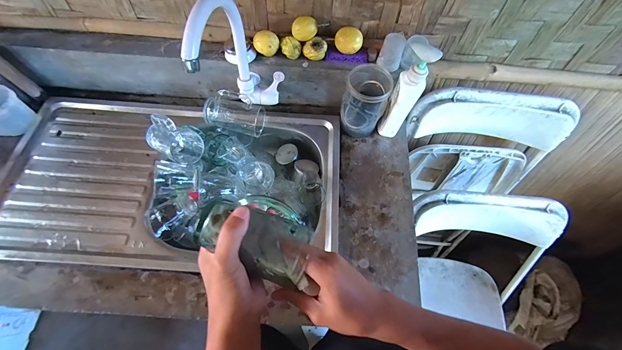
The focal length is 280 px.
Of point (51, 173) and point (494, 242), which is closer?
point (51, 173)

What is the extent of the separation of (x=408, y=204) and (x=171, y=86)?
661mm

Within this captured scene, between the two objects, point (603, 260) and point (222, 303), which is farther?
point (603, 260)

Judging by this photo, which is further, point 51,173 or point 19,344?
point 19,344

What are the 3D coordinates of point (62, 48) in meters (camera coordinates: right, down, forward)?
(-0.565, -0.289, 0.628)

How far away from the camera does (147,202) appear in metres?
0.613

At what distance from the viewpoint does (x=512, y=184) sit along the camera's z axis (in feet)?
3.046

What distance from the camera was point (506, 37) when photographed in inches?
25.14

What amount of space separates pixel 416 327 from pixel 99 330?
1.498 meters

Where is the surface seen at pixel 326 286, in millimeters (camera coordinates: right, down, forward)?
(17, 120, 297)

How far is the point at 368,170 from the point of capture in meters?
0.664

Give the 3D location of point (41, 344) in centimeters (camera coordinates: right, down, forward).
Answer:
(-119.1, 75.0, 121.9)

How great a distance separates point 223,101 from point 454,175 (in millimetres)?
710

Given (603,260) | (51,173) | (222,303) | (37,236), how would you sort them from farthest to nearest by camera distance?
(603,260) → (51,173) → (37,236) → (222,303)

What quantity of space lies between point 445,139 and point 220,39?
0.694m

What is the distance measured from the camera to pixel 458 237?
124.9cm

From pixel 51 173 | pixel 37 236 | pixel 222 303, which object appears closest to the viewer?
pixel 222 303

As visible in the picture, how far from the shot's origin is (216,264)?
10.98 inches

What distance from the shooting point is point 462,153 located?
80.6 cm

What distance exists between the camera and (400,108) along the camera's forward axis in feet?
1.973

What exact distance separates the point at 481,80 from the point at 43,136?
1096mm

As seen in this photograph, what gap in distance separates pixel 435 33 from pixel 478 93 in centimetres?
18.9

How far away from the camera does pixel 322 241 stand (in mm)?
572
